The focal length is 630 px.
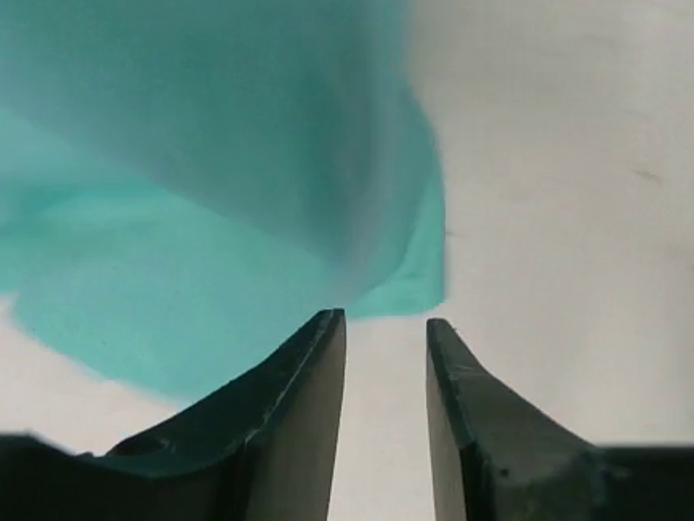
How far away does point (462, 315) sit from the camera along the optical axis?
26.0 cm

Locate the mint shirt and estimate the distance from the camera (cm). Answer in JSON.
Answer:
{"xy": [153, 140], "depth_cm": 22.8}

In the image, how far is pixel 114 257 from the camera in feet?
0.846

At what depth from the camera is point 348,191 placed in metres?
0.232

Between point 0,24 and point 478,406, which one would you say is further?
point 0,24

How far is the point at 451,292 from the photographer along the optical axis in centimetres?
25.5

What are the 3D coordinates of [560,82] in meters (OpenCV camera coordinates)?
(0.071, -0.059, 0.203)

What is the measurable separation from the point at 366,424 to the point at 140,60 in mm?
186

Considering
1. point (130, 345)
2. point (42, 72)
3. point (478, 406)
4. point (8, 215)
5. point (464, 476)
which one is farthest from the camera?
point (130, 345)

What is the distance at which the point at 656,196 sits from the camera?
0.731ft

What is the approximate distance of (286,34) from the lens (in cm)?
20.2

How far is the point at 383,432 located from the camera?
304mm

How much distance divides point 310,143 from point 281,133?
10mm

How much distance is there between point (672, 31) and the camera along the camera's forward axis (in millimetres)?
191

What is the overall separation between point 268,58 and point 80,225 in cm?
10.2

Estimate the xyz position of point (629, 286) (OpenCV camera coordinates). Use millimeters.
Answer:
(114, 10, 245)

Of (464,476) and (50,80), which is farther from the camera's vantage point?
(50,80)

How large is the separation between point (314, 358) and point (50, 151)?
16.6cm
